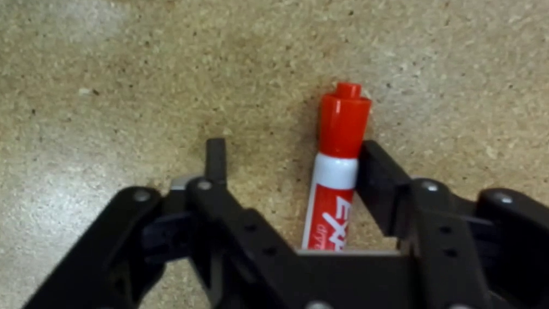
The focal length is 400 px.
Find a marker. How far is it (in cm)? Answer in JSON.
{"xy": [344, 112], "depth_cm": 14.7}
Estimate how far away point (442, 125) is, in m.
0.165
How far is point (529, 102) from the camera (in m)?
0.164
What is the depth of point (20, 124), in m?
0.160
